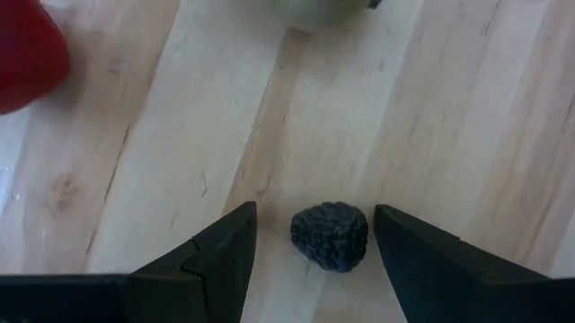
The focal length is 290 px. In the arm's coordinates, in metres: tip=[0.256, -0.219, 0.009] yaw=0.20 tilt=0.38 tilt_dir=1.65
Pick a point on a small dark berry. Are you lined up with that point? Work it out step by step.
Small dark berry: at (331, 235)
Spot straight below the gripper: (316, 214)
Offset right in the picture ≈ 0.002 m
Offset up in the picture ≈ -0.005 m
Picture right, in the arm's axes = (cos(yaw), sin(yaw)) = (cos(0.20), sin(0.20)) = (0.980, 0.199)
Picture up, in the arm's axes = (-sin(yaw), cos(yaw)) = (-0.199, 0.980)
Move = offset right × picture right + offset up × picture up = 0.002 × (0.980, 0.199) + (-0.005) × (-0.199, 0.980) = (0.003, -0.005) m
Goal = tip + move = (0.256, -0.219) + (0.003, -0.005) = (0.259, -0.224) m
Length of the move = √(0.003² + (-0.005)²) = 0.006 m
Lined up (within 0.02 m)? 0.006 < 0.02, so yes
